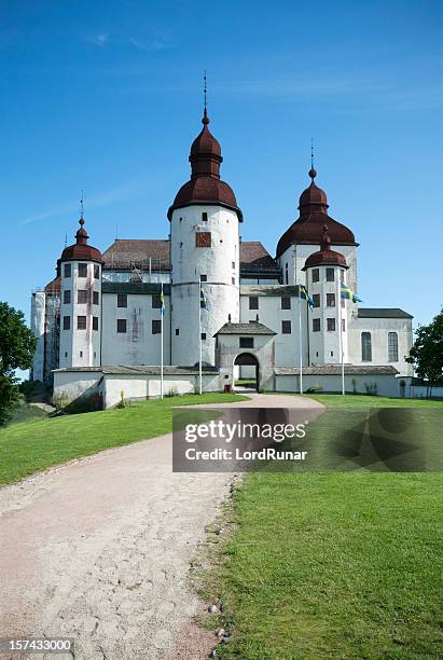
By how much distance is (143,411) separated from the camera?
36.8 m

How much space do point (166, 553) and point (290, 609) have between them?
276 cm

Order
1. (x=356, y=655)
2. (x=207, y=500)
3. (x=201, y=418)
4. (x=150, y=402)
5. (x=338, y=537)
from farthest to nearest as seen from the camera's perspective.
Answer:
(x=150, y=402) → (x=201, y=418) → (x=207, y=500) → (x=338, y=537) → (x=356, y=655)

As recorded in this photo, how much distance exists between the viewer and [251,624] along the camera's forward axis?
720 centimetres

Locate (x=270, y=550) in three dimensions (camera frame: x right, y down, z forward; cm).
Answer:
(72, 328, 953)

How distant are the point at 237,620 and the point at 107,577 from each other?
2.27 m

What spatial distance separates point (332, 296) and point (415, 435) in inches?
1729

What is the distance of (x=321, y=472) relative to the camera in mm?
16031

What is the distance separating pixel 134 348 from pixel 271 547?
54970 mm

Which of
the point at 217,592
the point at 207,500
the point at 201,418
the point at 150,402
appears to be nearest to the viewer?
the point at 217,592

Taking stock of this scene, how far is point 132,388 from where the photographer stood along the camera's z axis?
50.5 m

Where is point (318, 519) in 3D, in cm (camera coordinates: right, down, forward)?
(168, 328, 1109)

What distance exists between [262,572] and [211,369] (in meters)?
45.6

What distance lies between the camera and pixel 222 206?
64.1 meters

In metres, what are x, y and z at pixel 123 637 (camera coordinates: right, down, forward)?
(-1.08, 3.40, 7.07)

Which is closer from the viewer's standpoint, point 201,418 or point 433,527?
point 433,527

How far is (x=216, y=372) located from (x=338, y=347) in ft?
56.4

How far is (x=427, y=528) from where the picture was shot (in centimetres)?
1031

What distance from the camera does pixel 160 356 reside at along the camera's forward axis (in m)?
64.2

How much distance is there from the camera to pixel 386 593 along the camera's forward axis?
7.80 meters

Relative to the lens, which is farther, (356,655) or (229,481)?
(229,481)

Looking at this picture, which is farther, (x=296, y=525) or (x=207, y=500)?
(x=207, y=500)

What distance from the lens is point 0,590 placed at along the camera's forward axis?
823cm
